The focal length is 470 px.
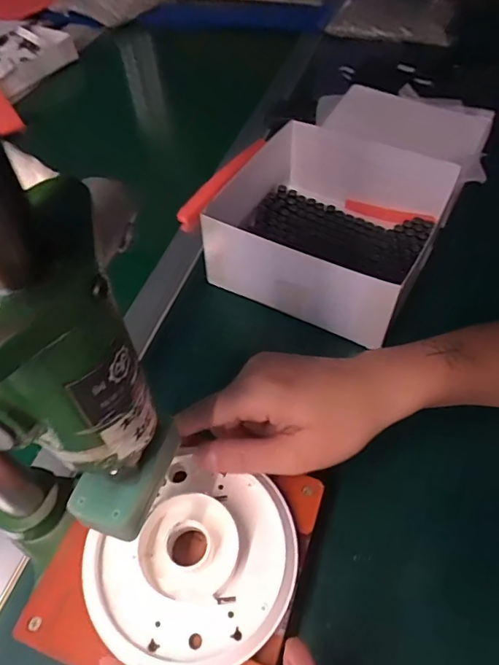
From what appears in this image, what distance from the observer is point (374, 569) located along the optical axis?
348mm

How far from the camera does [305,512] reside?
312 mm

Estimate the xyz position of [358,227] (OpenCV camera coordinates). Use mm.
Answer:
(125, -120, 542)

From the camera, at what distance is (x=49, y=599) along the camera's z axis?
11.29 inches

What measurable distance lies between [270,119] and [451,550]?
25.43 inches

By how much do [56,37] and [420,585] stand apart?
1.015 meters

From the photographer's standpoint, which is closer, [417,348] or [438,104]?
[417,348]

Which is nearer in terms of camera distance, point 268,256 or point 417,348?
point 417,348

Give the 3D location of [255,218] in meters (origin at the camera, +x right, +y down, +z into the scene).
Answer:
(0.007, -0.132, 0.545)

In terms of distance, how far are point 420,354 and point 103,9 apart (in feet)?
3.391

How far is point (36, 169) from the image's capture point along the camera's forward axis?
191 mm

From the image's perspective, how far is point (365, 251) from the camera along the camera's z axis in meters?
0.524

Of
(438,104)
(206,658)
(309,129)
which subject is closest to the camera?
(206,658)

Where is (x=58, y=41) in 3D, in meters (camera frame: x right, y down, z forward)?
(-0.348, -0.530, 0.858)

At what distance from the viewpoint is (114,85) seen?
1.242 metres

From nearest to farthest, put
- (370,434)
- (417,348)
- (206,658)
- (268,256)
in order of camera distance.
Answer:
1. (206,658)
2. (370,434)
3. (417,348)
4. (268,256)

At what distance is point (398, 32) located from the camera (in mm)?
922

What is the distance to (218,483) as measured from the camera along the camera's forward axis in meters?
0.311

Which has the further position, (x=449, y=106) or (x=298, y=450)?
(x=449, y=106)

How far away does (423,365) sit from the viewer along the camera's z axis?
1.065 ft

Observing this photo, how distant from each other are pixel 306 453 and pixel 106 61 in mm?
1150

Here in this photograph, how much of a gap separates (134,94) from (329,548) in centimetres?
134.9

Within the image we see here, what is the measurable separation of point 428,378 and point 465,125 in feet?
1.765
